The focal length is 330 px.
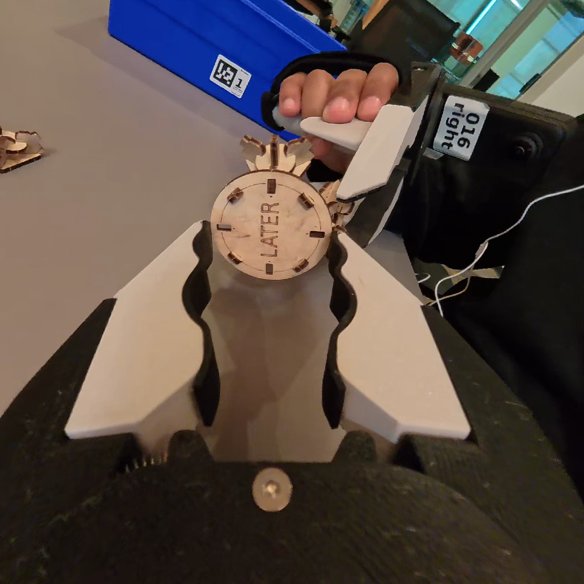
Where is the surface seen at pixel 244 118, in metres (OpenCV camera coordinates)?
(-0.058, -0.213, 0.384)

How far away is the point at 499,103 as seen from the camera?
212mm

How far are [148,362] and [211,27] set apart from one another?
38.2cm

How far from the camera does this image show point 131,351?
0.077 metres

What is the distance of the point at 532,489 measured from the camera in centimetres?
5.9

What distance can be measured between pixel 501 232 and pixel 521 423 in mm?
361

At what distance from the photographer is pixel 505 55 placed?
370.9 cm

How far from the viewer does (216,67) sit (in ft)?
1.141

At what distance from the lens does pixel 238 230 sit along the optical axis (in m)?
0.137

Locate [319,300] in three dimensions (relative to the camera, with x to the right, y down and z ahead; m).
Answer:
(0.021, 0.004, 0.259)

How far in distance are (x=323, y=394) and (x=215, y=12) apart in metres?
0.369

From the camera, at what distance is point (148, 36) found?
32.6 centimetres

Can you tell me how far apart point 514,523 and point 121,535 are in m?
0.057

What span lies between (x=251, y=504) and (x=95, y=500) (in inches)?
0.91

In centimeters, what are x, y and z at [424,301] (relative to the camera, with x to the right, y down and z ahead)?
(13.8, 0.6, 35.8)

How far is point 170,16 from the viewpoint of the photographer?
0.311 m

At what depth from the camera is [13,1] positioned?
0.266 metres

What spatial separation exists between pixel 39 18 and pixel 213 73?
16.3 cm
